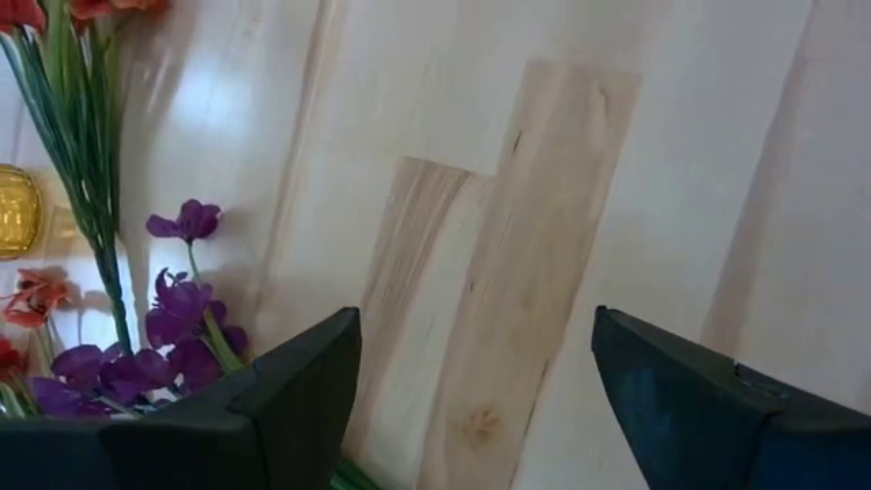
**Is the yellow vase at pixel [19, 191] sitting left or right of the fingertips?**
Left

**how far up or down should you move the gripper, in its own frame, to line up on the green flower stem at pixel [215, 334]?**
Down: 0.050 meters

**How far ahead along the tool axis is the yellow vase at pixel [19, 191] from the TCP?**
About 0.166 meters

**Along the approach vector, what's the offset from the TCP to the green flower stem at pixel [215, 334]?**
About 0.079 meters

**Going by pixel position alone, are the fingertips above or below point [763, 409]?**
Above

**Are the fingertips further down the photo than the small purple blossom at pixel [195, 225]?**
Yes

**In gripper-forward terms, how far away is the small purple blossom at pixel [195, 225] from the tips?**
About 0.107 meters

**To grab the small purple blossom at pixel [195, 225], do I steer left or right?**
Left

